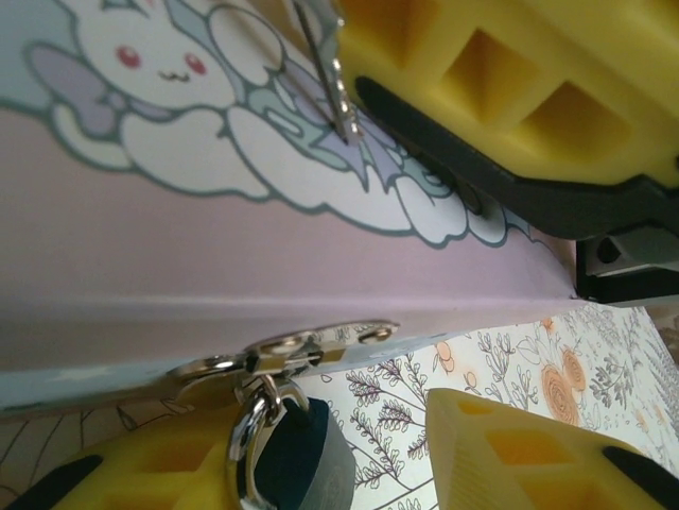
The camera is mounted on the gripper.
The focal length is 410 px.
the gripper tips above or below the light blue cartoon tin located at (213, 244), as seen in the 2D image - below
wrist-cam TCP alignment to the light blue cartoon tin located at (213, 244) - 1 cm to the left, then 6 cm up
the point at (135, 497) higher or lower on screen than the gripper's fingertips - lower
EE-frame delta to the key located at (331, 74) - 0 cm to the left, then 7 cm up, then 2 cm back
